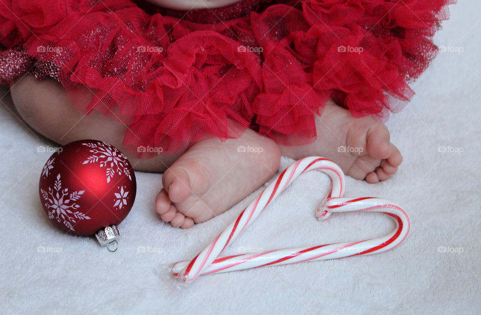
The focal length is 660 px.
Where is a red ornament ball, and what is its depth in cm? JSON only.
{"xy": [87, 187], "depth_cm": 42.2}
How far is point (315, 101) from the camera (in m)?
0.483
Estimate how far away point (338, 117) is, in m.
0.511
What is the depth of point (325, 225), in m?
0.464
